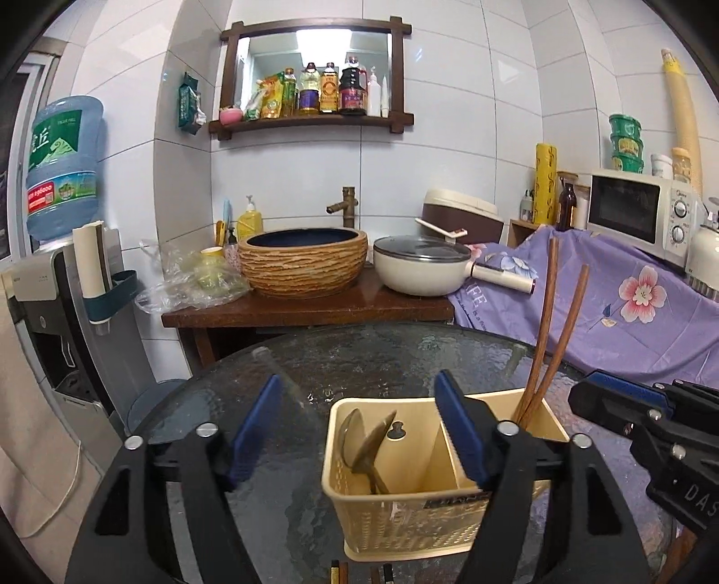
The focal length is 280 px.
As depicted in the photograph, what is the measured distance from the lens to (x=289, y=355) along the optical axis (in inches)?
19.16

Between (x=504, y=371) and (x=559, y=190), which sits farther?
(x=559, y=190)

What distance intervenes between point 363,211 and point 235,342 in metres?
0.67

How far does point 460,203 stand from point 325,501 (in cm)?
89.1

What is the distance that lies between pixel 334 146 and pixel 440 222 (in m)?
0.49

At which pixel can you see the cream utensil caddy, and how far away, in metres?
(405,512), 0.109 metres

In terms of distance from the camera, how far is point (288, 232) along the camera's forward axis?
922 millimetres

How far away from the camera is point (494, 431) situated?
67 mm

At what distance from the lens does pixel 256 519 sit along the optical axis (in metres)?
0.20

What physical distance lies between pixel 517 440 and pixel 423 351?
44.7cm

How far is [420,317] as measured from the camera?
682 mm

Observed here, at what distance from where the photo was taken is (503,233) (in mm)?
1116

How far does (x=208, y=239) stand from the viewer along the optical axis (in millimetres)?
933

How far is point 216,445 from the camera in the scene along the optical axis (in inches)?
2.58

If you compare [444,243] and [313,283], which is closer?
[313,283]

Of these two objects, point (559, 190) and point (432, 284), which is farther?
point (559, 190)

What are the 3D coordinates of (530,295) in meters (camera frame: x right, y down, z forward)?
(0.449, -0.017, 0.621)

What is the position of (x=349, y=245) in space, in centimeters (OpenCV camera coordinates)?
(-2.4, -14.2, 68.7)

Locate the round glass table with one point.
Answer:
[279, 360]
